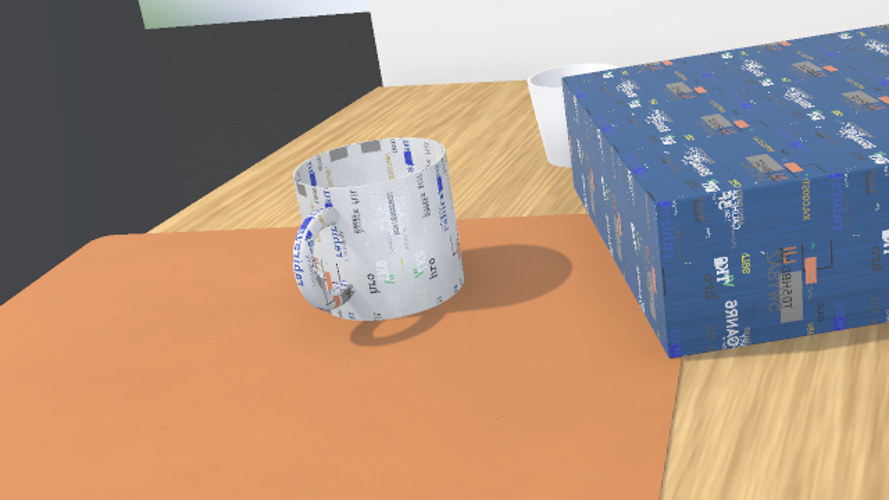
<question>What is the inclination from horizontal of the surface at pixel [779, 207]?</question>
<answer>90 deg</answer>
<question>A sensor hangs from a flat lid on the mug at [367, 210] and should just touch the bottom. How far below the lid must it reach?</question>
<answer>2.7 inches</answer>
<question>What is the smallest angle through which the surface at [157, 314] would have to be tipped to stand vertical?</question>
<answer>90 deg</answer>
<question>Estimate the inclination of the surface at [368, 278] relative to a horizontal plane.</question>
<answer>90 deg</answer>
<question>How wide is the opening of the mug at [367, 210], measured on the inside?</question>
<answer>3.2 inches</answer>
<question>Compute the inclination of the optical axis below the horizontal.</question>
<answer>21 deg</answer>
